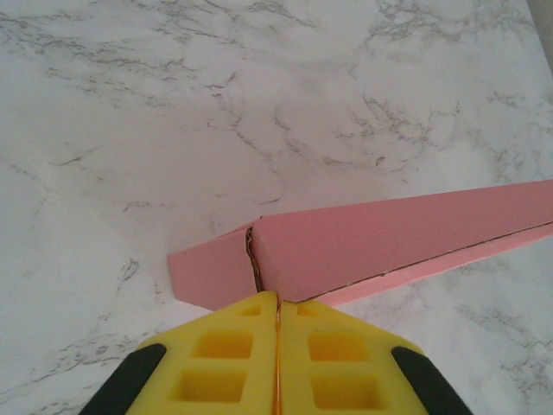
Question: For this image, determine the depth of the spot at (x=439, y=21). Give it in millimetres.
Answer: 401

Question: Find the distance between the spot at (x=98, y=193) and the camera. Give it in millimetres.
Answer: 197

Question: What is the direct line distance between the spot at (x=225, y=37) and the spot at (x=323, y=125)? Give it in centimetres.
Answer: 10.4

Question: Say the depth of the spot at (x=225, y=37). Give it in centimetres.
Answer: 25.8

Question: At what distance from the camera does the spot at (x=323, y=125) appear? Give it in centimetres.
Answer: 28.6

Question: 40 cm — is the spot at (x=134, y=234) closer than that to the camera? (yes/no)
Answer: yes

